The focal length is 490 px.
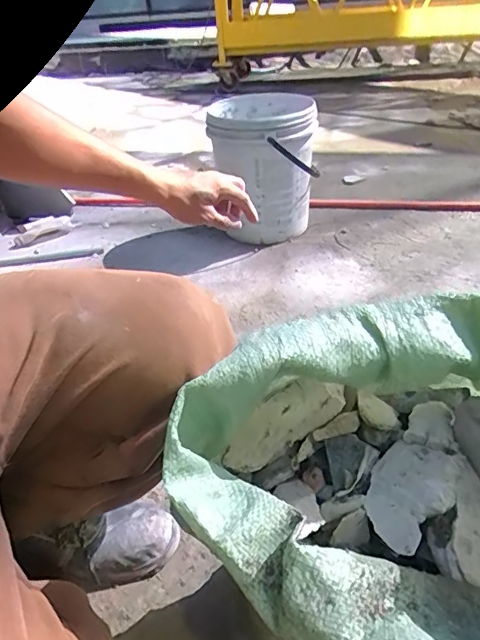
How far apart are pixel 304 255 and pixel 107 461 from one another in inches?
40.78

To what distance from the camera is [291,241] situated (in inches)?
55.55

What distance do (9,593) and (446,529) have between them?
0.284 m

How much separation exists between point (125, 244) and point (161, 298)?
1.184m

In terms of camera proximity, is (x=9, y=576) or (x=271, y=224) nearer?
(x=9, y=576)

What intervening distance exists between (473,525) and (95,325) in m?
0.303

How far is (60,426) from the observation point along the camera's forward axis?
15.39 inches

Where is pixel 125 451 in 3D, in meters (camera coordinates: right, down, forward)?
(-0.090, 0.104, 0.386)

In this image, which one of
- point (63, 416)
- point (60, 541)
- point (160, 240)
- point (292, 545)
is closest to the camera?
point (292, 545)

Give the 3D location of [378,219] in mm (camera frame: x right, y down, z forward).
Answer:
(424, -307, 1491)

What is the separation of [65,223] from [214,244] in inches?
19.61

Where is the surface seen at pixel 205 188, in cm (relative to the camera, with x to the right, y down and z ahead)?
(-4.4, -16.6, 61.8)

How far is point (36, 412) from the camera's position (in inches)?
14.98

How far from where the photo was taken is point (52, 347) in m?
0.377

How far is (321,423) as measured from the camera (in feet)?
1.299

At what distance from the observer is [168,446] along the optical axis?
0.305 m

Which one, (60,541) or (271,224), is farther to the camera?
(271,224)

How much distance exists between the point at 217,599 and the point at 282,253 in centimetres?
94.6

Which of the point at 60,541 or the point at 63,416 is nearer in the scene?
the point at 63,416

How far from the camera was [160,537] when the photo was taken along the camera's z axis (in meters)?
0.610

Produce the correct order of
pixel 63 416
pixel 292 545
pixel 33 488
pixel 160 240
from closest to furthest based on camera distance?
pixel 292 545
pixel 63 416
pixel 33 488
pixel 160 240

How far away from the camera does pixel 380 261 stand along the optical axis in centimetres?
128.8

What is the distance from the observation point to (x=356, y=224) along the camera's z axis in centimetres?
148.8
